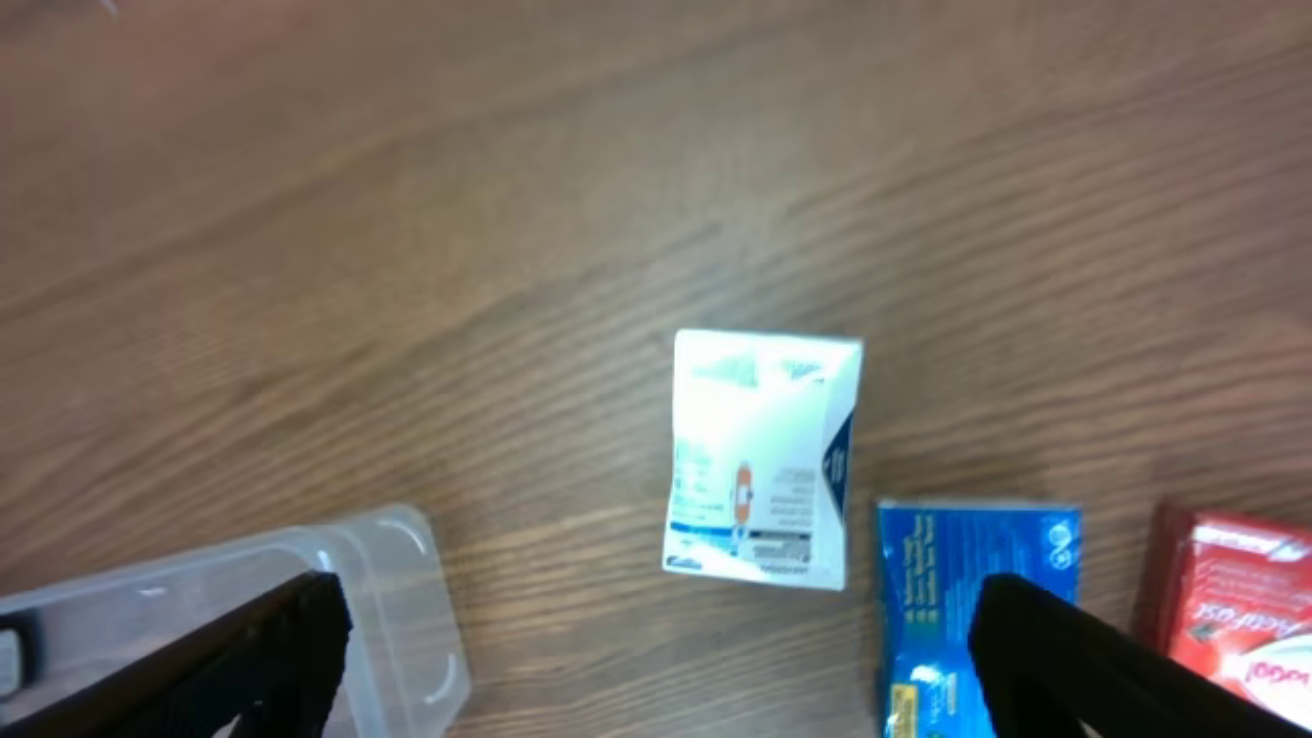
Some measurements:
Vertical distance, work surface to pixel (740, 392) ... 0.04 m
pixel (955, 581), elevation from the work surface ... 0.03 m
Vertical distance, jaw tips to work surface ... 0.24 m
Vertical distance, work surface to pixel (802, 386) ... 0.04 m
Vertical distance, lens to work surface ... 0.33 m
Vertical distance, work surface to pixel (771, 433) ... 0.04 m
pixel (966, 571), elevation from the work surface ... 0.03 m
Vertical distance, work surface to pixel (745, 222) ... 0.00 m
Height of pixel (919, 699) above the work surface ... 0.03 m
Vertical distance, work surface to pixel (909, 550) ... 0.03 m
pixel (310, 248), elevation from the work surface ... 0.00 m
